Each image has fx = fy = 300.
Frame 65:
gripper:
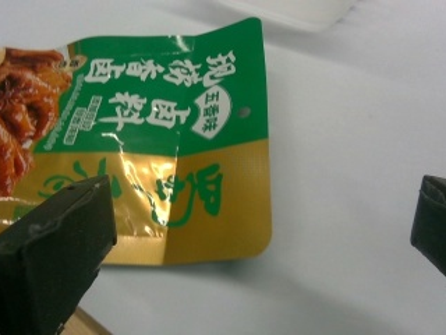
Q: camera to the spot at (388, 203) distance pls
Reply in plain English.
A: Somewhere near 16.0cm.
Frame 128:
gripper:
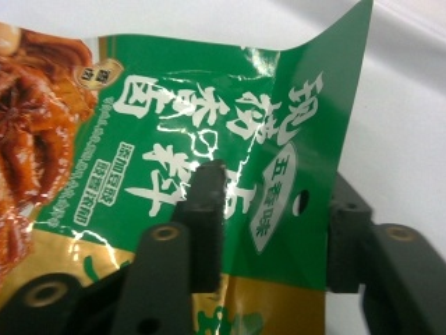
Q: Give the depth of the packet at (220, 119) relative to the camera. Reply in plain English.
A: Approximately 13.3cm.
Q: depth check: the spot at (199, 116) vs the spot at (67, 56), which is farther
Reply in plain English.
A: The spot at (67, 56) is the farther one.
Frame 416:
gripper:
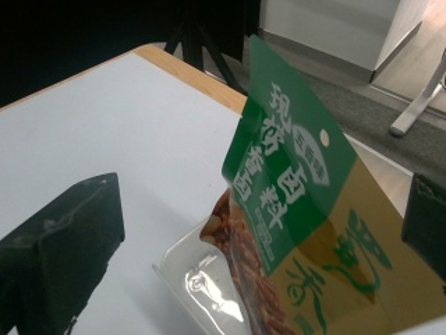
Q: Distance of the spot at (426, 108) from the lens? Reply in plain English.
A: The spot at (426, 108) sits about 144.7cm away.
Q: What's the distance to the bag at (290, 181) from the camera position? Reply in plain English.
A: Roughly 18.4cm.
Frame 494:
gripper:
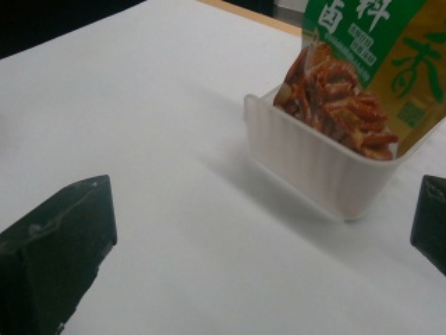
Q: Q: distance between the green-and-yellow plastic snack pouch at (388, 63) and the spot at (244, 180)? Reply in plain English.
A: Best guess: 16.0cm.
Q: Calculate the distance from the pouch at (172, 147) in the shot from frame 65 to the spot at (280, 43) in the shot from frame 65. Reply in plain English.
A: ~13.4cm
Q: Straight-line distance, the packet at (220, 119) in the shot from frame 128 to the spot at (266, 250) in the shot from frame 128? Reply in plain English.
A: That's roughly 5.9cm.
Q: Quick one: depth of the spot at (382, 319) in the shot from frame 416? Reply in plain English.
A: 13.2cm, roughly.
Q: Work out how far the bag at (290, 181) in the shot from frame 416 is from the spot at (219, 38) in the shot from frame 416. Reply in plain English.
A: About 152.4cm apart.
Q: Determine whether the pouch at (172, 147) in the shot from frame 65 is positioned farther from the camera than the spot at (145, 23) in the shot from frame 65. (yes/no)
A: No.
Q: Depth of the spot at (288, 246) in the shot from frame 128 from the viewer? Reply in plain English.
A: 8.2cm or so.
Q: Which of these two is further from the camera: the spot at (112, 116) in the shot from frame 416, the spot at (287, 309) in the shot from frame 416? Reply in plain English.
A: I think the spot at (112, 116) in the shot from frame 416.
